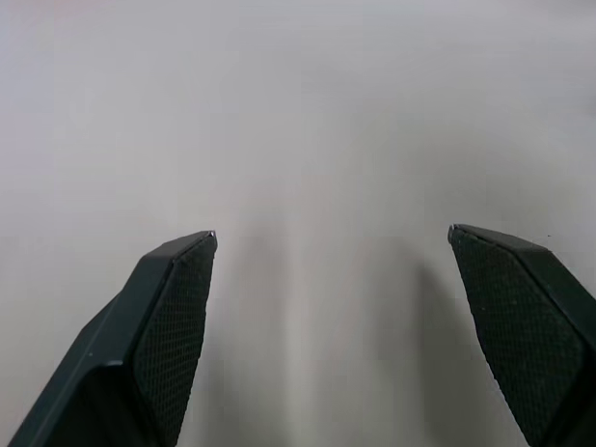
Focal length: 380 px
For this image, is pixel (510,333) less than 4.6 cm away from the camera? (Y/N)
N

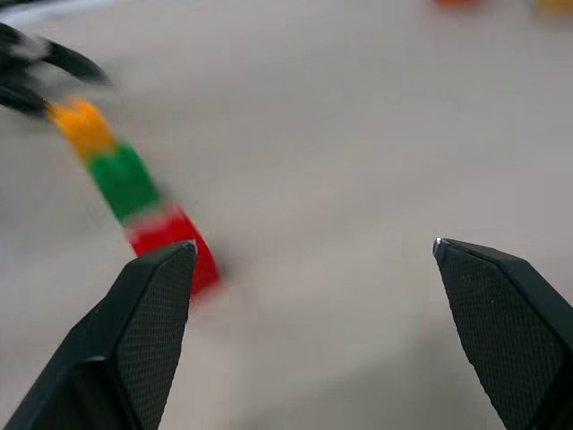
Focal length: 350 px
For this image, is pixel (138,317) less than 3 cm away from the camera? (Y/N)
N

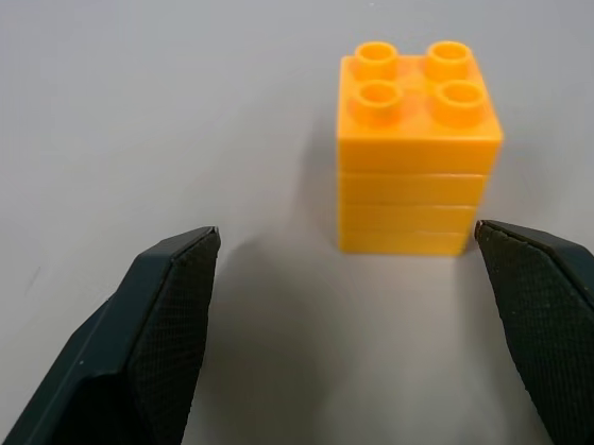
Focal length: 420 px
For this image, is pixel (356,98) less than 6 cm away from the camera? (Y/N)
N

